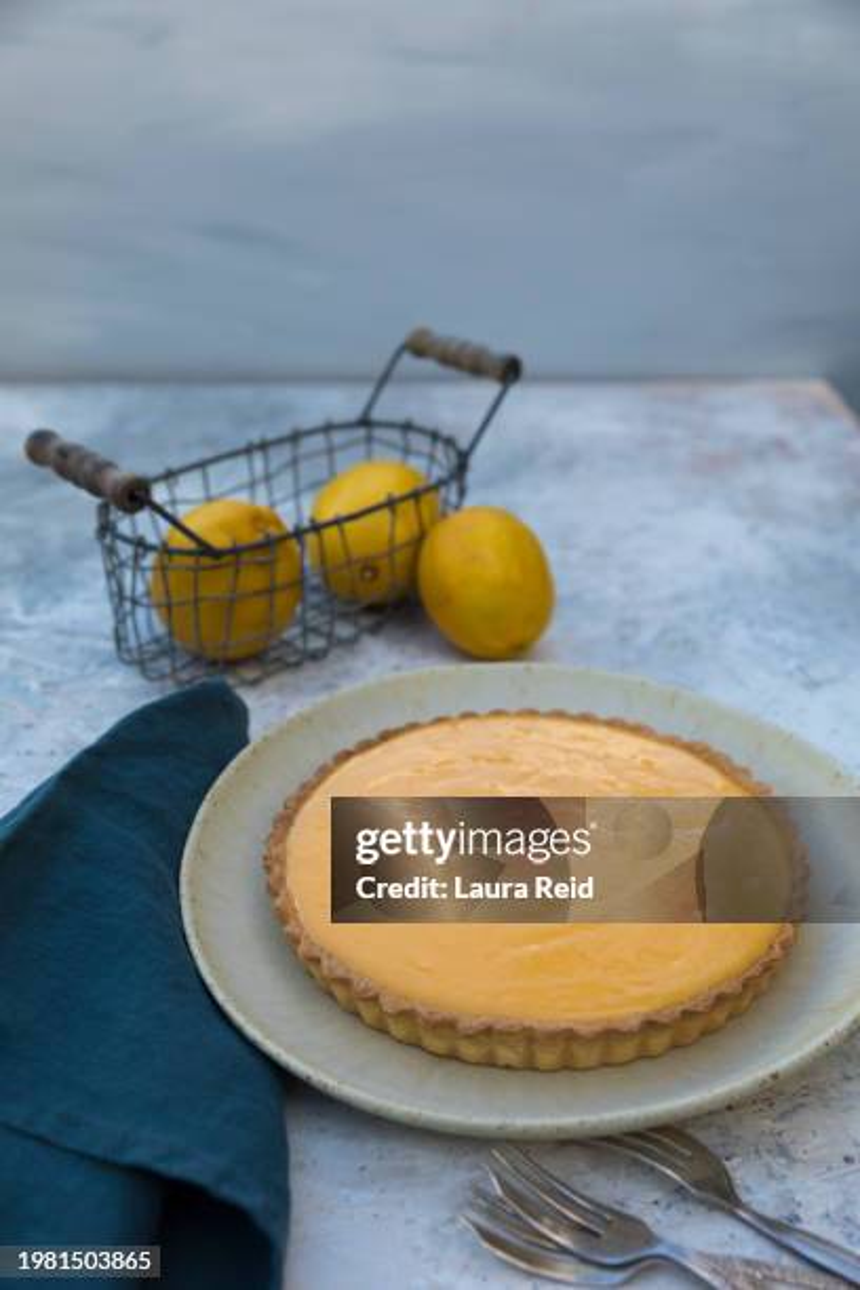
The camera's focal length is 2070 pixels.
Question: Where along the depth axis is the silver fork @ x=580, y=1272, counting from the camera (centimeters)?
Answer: 72.7 cm

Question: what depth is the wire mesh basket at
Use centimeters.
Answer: 113.1 cm

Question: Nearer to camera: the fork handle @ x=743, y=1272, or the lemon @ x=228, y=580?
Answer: The fork handle

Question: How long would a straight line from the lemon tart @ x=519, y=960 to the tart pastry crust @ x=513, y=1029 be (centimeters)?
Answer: 4.0 cm

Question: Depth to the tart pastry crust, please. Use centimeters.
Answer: 77.5 cm

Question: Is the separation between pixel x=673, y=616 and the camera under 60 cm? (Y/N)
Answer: N

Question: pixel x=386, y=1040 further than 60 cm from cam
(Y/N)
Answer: Y

